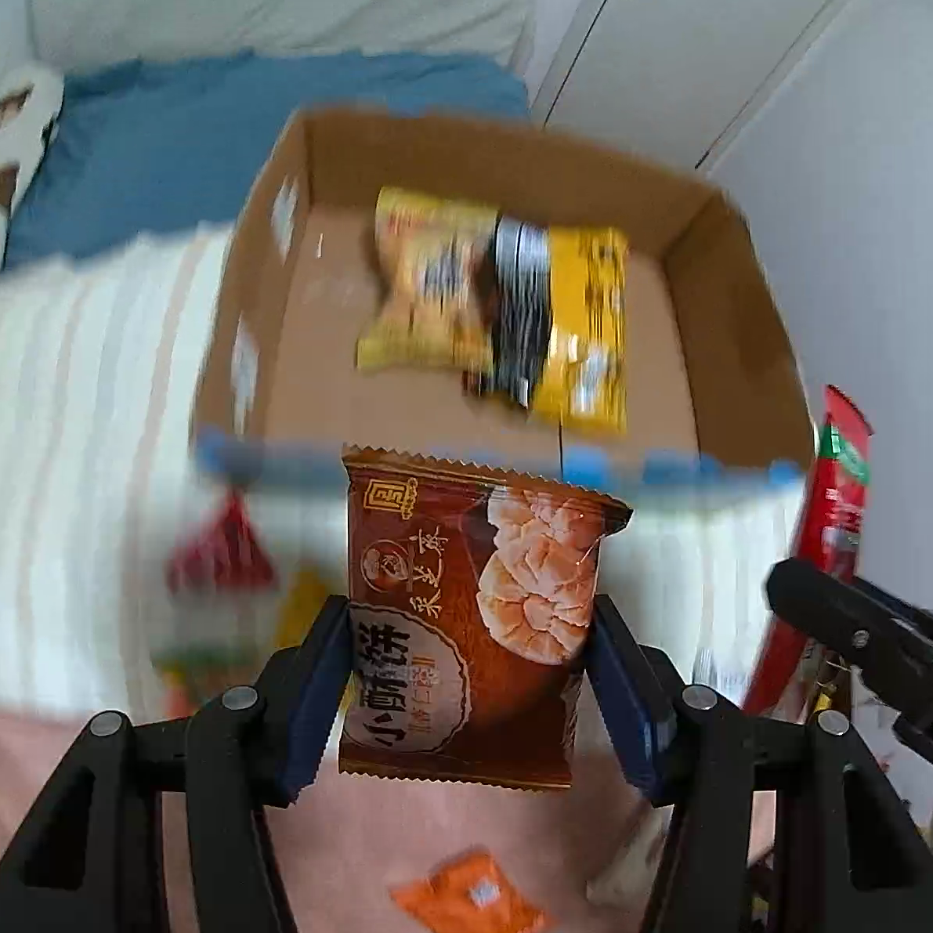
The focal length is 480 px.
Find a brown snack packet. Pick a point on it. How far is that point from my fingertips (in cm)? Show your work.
Where the fingertips would meet: pixel (475, 612), depth: about 13.1 cm
Brown snack packet: pixel (471, 612), depth: about 9.7 cm
Ahead = object depth - fingertip depth = 9.7 - 13.1 = -3.4 cm
Right of the fingertips: about -0.1 cm
Down from the fingertips: about -0.9 cm
Total distance = sqrt(ahead^2 + right^2 + down^2) = sqrt((-3.4)^2 + (-0.1)^2 + (-0.9)^2) = 3.5 cm
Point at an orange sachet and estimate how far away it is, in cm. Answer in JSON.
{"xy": [471, 896], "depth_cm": 24.5}
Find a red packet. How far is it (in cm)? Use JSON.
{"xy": [221, 557], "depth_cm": 25.6}
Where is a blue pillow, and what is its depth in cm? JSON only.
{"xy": [165, 141], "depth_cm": 69.7}
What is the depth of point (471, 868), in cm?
25.2
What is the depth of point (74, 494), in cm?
23.3
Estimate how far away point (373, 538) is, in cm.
9.6
